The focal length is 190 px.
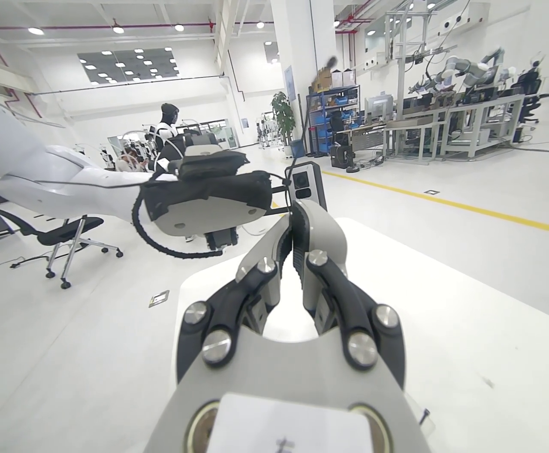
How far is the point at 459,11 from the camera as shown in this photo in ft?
13.317

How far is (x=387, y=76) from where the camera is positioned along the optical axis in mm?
4868

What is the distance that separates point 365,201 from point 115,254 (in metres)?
3.180

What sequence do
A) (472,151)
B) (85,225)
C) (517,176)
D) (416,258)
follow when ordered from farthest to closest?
(472,151) → (517,176) → (85,225) → (416,258)

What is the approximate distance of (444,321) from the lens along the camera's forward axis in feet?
1.101

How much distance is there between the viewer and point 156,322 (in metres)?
1.382

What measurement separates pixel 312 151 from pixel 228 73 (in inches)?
152.35

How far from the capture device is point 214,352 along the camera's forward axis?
0.056 metres

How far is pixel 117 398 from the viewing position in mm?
1004

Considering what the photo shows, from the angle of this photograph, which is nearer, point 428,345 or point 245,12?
point 428,345

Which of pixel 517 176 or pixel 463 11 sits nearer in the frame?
pixel 517 176

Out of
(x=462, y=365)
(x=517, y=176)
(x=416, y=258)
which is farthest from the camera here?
(x=517, y=176)

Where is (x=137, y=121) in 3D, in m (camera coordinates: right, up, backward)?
(-4.605, 2.714, -5.722)

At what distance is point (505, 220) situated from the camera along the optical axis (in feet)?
5.188

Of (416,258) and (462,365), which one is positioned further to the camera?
(416,258)

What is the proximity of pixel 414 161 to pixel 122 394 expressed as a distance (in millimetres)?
4279

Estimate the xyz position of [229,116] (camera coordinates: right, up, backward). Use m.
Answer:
(-2.128, 3.301, -6.556)

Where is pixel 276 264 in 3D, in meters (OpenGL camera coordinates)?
(-0.007, -0.024, -0.087)

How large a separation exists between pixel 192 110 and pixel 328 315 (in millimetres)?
7693

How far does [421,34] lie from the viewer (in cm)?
354.3

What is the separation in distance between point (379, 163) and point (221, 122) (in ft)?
17.129

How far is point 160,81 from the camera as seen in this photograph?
5752mm

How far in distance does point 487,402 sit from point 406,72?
499.1 cm
